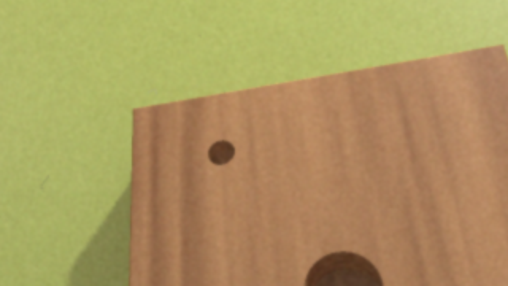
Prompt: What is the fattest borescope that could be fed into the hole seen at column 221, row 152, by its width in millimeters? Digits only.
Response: 6

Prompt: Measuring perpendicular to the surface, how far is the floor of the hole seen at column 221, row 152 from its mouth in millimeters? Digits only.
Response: 4

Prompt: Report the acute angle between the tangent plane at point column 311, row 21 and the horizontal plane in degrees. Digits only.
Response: 0

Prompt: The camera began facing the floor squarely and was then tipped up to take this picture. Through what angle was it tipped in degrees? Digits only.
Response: 31

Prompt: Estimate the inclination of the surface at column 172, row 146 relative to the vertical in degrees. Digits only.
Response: 90

